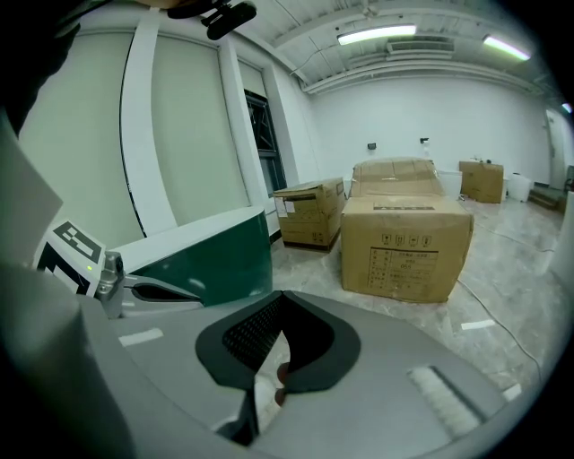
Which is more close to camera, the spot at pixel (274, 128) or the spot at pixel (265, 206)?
The spot at pixel (265, 206) is the nearer one.

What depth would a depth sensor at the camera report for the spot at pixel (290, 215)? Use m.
Its depth is about 1.10 m.

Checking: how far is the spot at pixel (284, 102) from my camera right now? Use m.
Somewhere near 1.54 m.

